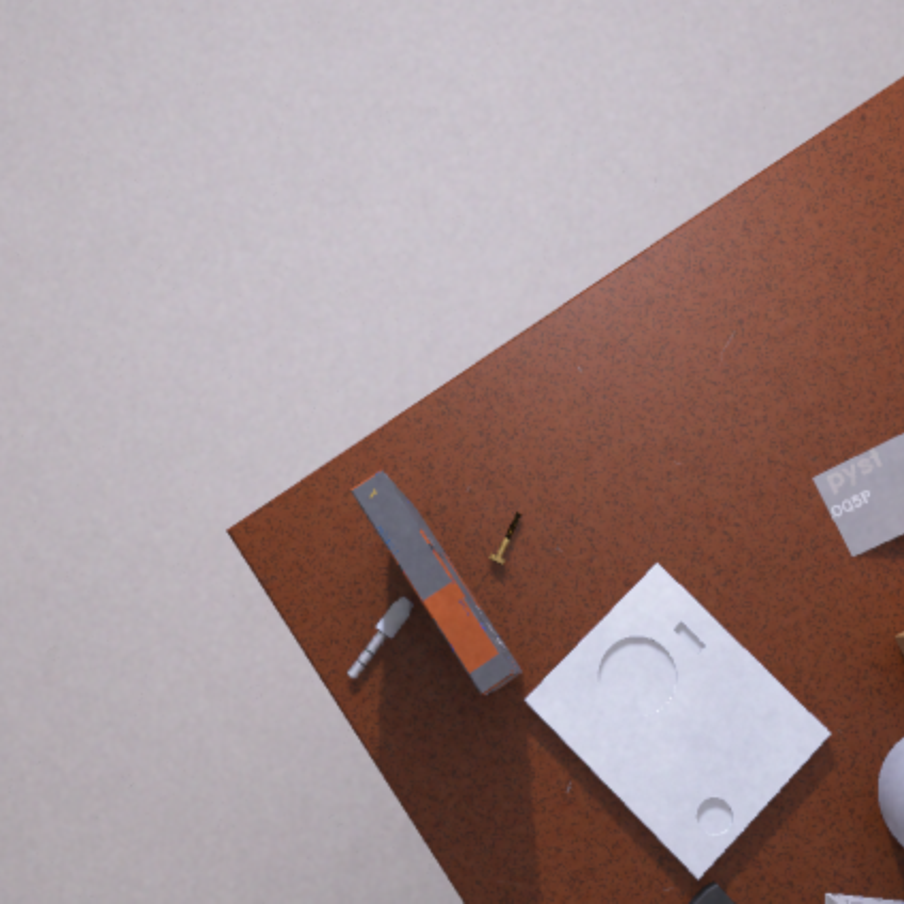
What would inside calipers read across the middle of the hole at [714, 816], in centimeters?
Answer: 2.0 centimetres
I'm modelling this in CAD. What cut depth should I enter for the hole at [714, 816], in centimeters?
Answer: 0.5 centimetres
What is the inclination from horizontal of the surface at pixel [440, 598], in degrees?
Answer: 0 degrees
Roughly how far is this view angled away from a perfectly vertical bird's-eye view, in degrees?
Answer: 11 degrees
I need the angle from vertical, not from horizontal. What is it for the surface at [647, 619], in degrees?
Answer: 90 degrees
